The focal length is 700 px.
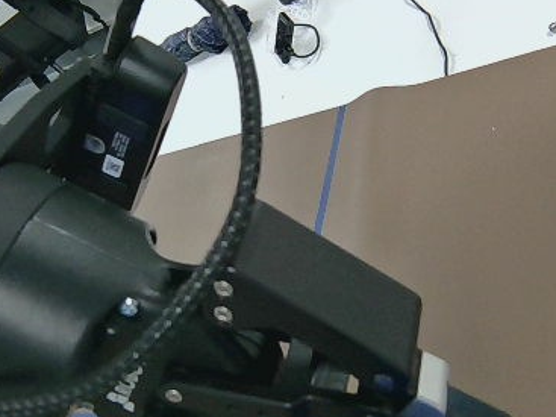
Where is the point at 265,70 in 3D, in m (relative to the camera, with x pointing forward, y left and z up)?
(1.240, 0.022, 0.244)

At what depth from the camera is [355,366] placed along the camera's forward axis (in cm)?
21.2

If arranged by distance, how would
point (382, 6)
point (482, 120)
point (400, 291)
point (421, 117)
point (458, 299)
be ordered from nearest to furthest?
point (400, 291) < point (458, 299) < point (482, 120) < point (421, 117) < point (382, 6)

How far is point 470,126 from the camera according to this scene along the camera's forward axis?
2.434 ft

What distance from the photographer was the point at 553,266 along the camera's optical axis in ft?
1.974

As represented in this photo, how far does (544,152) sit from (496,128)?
0.215ft

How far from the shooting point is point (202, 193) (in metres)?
0.946

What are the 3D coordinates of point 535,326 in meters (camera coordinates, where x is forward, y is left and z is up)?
(0.581, -0.211, -0.097)

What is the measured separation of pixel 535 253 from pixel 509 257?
0.023 m

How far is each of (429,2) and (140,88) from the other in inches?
35.98

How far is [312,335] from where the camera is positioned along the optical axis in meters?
0.208

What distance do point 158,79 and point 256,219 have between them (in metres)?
0.080

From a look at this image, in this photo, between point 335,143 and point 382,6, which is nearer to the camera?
point 335,143

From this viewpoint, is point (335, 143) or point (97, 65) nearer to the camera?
point (97, 65)

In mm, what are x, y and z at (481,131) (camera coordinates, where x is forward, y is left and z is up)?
(730, -210, 80)

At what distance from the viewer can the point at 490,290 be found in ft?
2.044

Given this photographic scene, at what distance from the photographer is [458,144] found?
737mm

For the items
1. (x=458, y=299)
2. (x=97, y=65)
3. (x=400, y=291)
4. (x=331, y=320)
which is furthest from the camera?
(x=458, y=299)

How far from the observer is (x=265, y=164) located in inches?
35.65

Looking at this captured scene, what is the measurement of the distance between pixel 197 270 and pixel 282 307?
27mm

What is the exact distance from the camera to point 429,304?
65.2 centimetres

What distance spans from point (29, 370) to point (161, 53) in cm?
12.7

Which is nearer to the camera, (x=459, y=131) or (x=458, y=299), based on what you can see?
(x=458, y=299)
